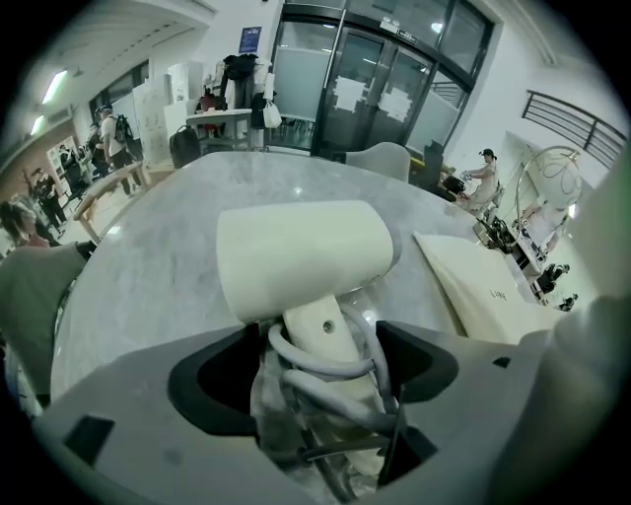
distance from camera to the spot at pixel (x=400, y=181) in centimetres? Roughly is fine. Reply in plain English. Along the camera's viewing axis, the spot at pixel (x=400, y=181) is 40 cm out.
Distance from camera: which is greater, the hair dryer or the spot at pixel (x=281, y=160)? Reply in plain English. Measured from the camera, the farther of the hair dryer and the spot at pixel (x=281, y=160) is the spot at pixel (x=281, y=160).
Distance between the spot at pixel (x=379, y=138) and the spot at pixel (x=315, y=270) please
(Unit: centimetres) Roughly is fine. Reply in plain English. The real-world distance between the spot at pixel (x=379, y=138) and the spot at pixel (x=315, y=270) is approximately 324 cm.
